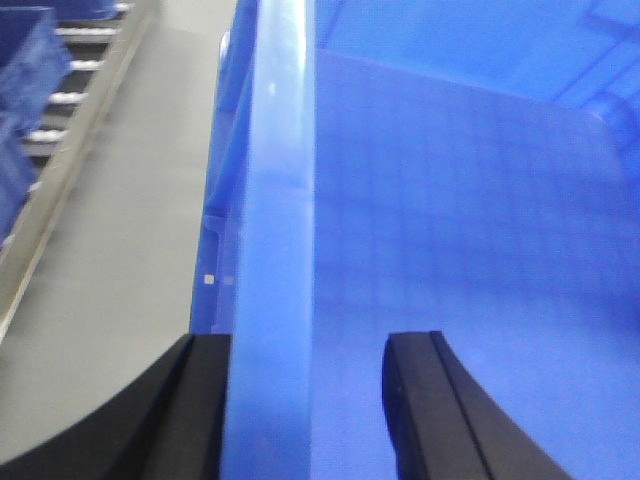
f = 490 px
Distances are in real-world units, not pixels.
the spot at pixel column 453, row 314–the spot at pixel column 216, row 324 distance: 12.3 centimeters
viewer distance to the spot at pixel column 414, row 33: 33.5 centimeters
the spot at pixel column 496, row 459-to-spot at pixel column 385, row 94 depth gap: 25.6 centimeters
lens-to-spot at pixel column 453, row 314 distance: 26.3 centimeters
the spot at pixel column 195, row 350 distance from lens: 10.0 centimeters
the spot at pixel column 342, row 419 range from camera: 25.9 centimeters
